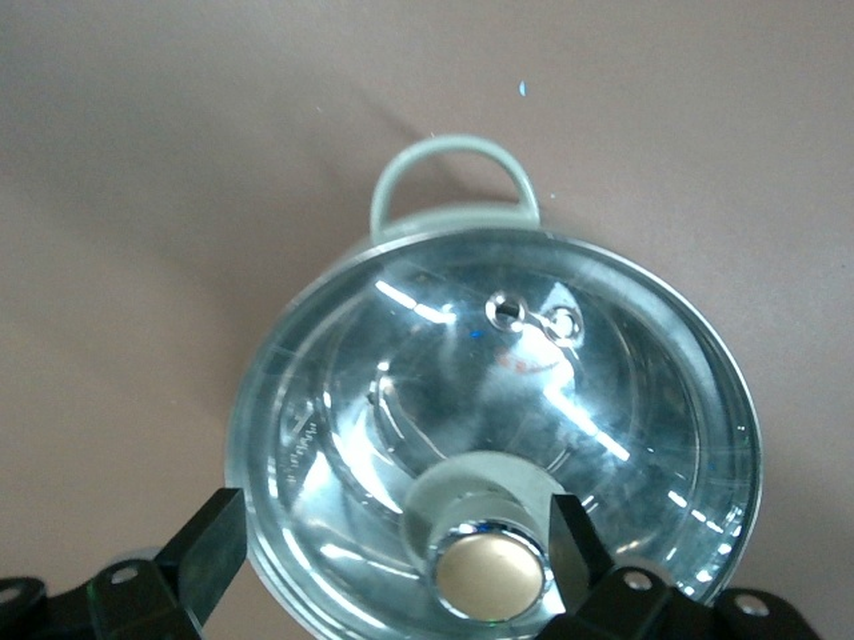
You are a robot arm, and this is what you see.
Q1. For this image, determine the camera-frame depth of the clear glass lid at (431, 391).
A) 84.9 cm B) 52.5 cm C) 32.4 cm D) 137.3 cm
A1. C

